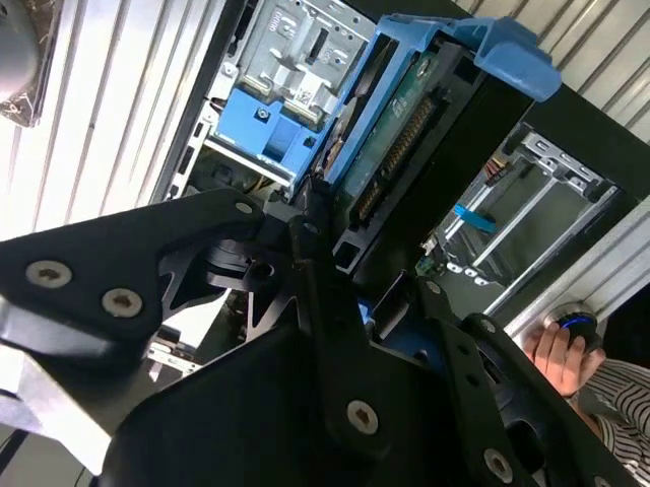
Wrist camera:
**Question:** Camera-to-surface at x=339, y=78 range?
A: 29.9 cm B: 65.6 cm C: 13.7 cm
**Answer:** A

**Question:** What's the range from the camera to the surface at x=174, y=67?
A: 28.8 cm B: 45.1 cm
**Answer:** B

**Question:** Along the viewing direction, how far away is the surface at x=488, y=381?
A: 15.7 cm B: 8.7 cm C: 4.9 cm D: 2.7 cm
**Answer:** B

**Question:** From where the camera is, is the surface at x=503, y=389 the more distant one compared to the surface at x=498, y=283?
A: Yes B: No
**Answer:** B

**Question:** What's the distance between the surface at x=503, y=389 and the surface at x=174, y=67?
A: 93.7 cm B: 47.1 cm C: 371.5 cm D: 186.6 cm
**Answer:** B

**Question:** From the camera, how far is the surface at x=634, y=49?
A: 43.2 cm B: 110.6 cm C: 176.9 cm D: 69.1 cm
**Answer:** A

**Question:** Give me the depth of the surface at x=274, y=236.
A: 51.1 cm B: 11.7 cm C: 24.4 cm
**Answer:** B

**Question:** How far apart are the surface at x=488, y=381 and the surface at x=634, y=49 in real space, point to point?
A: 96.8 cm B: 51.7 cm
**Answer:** B

